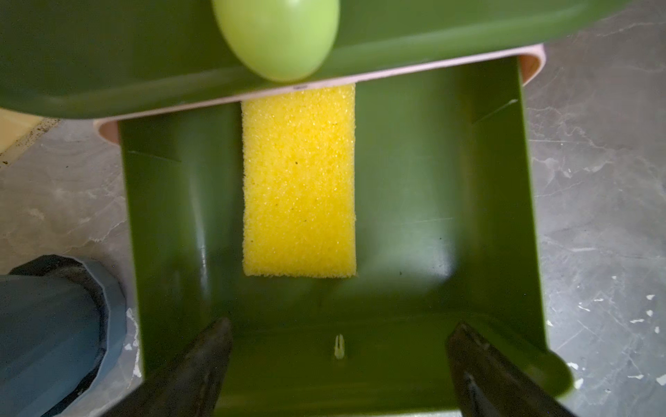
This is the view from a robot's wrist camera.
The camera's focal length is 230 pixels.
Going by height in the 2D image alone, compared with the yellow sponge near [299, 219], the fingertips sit lower.
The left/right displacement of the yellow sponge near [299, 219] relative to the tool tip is 2.1 cm to the left.
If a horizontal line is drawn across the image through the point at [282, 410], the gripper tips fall above it.
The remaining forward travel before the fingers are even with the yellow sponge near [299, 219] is 5.5 cm.
